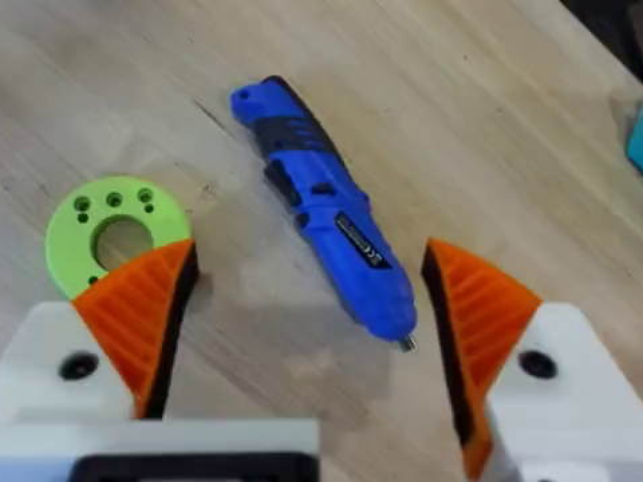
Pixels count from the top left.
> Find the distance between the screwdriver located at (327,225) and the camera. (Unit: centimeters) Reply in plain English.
The screwdriver located at (327,225) sits about 31.7cm away.
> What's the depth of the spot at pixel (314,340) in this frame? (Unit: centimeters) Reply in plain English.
About 35.5cm from the camera.
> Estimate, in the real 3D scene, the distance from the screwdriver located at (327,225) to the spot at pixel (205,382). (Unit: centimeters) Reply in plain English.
Best guess: 13.5cm.
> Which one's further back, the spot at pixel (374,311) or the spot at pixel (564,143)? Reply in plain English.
the spot at pixel (564,143)
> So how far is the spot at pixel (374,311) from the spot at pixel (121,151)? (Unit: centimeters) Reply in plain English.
About 20.3cm apart.
